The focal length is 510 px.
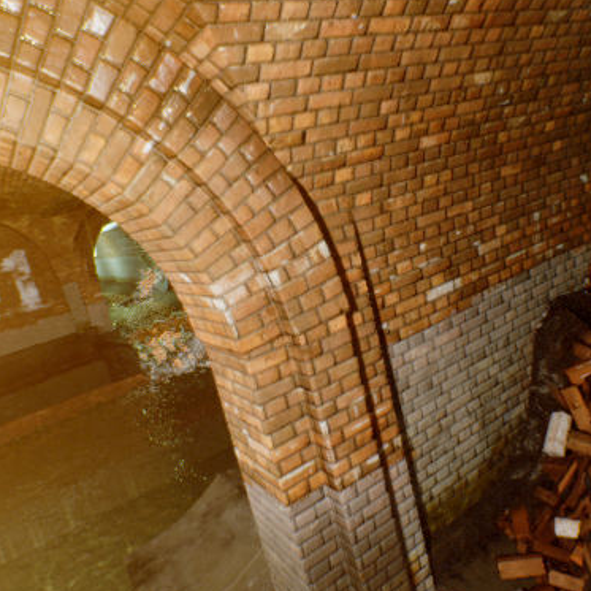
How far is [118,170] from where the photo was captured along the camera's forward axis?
97.3 inches

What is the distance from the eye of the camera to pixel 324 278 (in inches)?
115

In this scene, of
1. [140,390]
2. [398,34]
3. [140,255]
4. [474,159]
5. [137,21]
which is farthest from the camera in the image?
[140,255]

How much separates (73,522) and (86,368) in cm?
433

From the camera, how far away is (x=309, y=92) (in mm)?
2640

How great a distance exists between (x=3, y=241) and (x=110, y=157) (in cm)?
1500

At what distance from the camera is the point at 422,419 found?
12.5ft

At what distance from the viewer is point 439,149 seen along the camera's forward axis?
11.4 feet

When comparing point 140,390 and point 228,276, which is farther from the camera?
point 140,390

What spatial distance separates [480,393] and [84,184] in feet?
10.9

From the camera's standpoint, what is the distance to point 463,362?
402 centimetres

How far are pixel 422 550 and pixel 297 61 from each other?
3.29 meters

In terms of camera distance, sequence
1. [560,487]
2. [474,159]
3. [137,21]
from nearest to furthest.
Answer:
[137,21], [474,159], [560,487]

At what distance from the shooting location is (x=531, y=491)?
4.25m

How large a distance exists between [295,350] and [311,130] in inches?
49.7

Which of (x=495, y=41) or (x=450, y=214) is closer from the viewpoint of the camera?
(x=495, y=41)

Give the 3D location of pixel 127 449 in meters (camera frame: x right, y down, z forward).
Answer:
(-4.95, 4.51, 15.17)

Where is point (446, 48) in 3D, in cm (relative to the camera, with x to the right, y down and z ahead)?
(91, -149, 300)

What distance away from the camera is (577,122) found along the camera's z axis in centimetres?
436

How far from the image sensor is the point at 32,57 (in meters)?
2.13

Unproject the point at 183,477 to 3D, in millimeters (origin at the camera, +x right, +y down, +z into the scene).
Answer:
(-3468, 5610, 15893)

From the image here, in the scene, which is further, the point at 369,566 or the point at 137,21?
the point at 369,566

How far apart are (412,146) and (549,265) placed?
6.76ft
